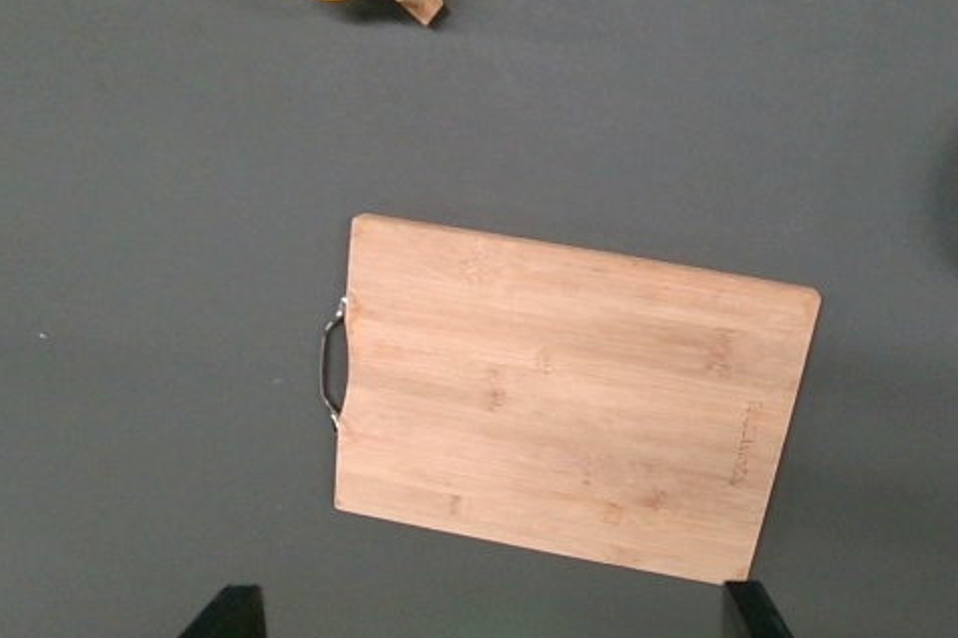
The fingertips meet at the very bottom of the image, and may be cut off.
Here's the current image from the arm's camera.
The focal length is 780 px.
[request] Verify: TCP axis passes within 0.038 m of the wooden cutting board seen at (554,399). Yes or no?
[reply] Yes.
[request] How far ahead of the fingertips is the wooden cutting board seen at (554,399), measured along the gripper's pointing direction?
[reply] 0.410 m.
